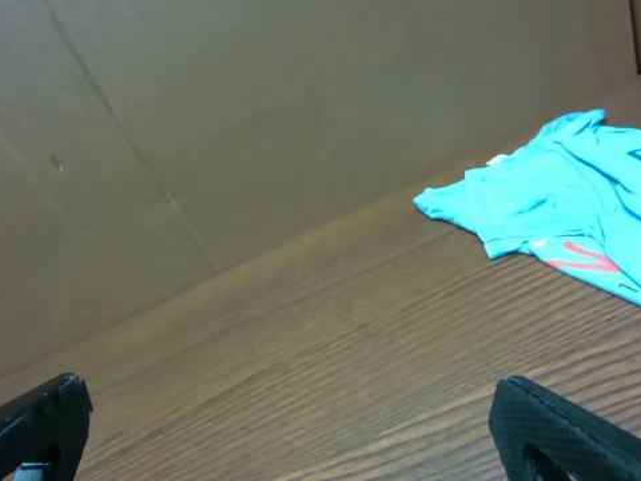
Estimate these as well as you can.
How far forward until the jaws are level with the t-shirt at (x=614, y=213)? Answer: Approximately 0.282 metres
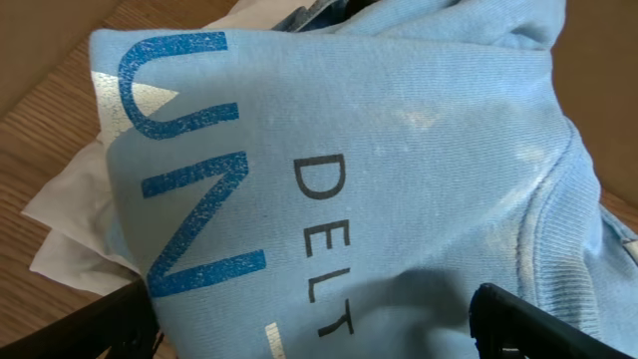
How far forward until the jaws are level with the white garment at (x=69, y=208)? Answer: Approximately 0.101 metres
